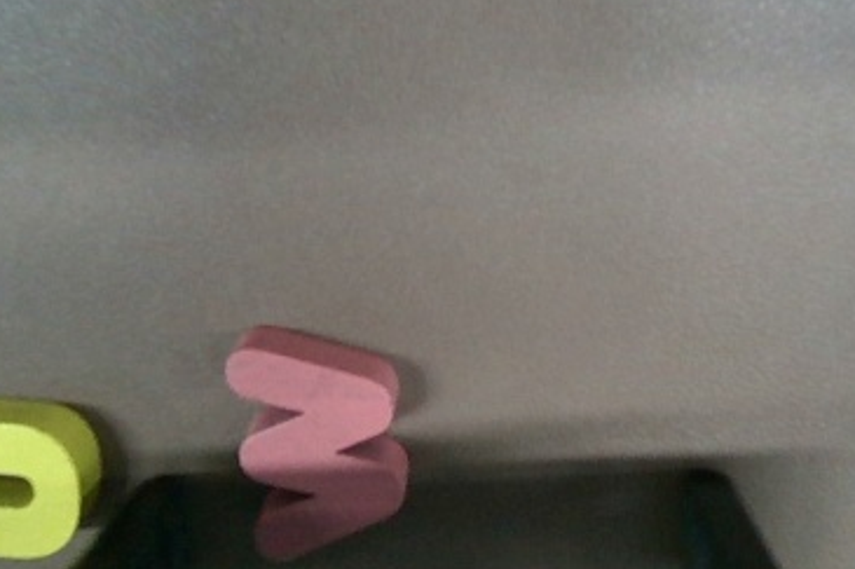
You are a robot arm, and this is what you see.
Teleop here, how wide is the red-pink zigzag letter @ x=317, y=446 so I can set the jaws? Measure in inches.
0.9 in wide.
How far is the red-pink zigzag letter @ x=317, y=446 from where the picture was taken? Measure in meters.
Maybe 0.136 m.
